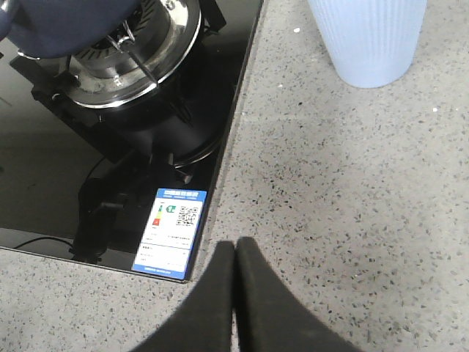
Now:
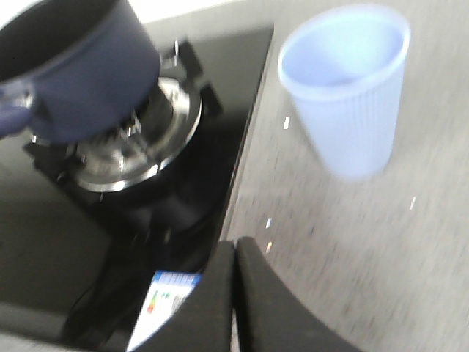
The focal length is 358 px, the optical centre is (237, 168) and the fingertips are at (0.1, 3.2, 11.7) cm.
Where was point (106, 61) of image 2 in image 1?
out of view
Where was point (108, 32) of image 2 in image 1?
out of view
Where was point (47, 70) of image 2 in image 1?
out of view
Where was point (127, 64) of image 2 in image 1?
out of view
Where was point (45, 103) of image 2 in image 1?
[23, 6]
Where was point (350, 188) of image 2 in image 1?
[366, 98]
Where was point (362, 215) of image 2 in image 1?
[377, 127]
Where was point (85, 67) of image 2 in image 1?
out of view
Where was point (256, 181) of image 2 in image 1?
[262, 99]
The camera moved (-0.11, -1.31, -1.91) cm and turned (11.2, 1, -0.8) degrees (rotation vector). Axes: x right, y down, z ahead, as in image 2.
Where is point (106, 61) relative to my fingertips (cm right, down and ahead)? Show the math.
Same point in image 1: out of view, so can't triangulate
Depth ≈ 31.4 cm
Right of the camera ≈ -11.4 cm
Down from the camera ≈ -9.2 cm
Offset = (right, down, depth) - fingertips = (-11.4, -9.2, 31.4) - (0.1, 3.2, 11.7) = (-11.5, -12.4, 19.7) cm
Between the fingers? no
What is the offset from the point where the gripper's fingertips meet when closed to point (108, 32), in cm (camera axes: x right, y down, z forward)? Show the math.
Same point in image 1: out of view, so can't triangulate
Depth ≈ 30.8 cm
Right of the camera ≈ -11.0 cm
Down from the camera ≈ -11.5 cm
Offset = (right, down, depth) - fingertips = (-11.0, -11.5, 30.8) - (0.1, 3.2, 11.7) = (-11.1, -14.7, 19.1) cm
Between the fingers? no
